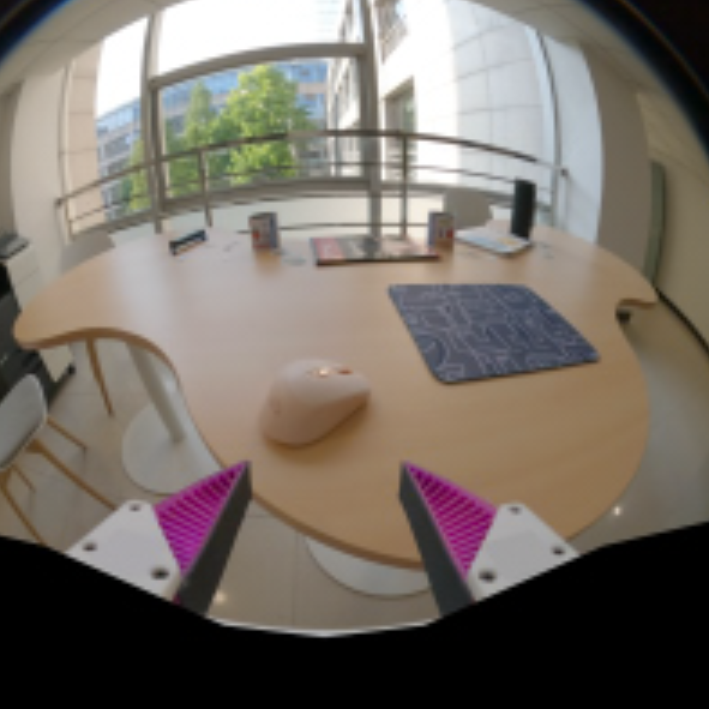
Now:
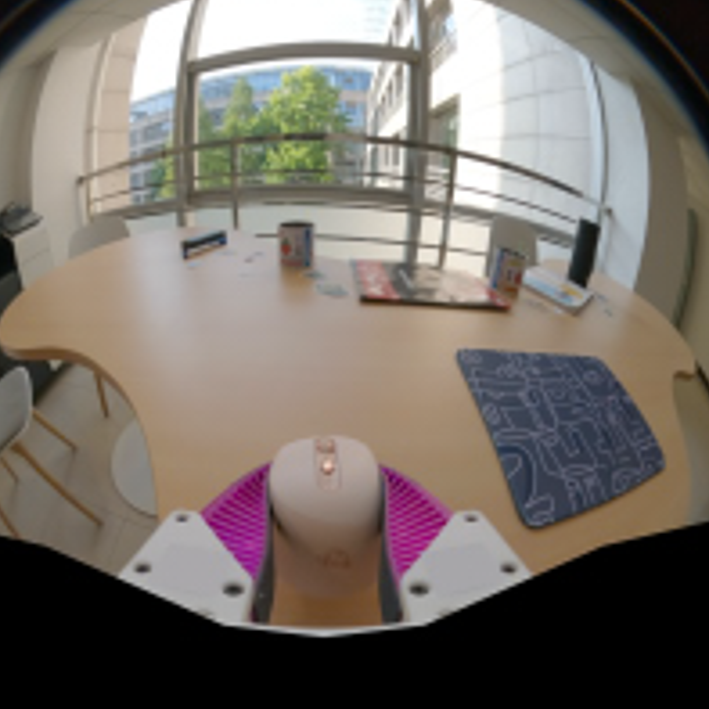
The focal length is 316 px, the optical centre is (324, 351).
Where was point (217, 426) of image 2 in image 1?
[219, 345]
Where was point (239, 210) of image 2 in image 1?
[211, 212]
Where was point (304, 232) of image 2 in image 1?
[269, 220]
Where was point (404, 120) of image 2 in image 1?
[359, 110]
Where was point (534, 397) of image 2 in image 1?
[450, 309]
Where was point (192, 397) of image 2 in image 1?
[200, 334]
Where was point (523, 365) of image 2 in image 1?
[444, 291]
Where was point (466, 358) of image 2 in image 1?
[395, 290]
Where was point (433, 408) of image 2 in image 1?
[367, 319]
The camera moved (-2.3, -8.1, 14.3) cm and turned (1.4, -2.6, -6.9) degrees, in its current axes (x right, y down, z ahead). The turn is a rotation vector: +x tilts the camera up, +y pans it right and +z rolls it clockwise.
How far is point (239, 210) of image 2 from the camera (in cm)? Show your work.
Same point in image 1: (211, 212)
Lens distortion: too large to triangulate
Depth by eye ≈ 180.7 cm
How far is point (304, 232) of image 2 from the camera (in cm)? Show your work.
Same point in image 1: (269, 220)
Lens distortion: too large to triangulate
Depth by eye ≈ 57.4 cm
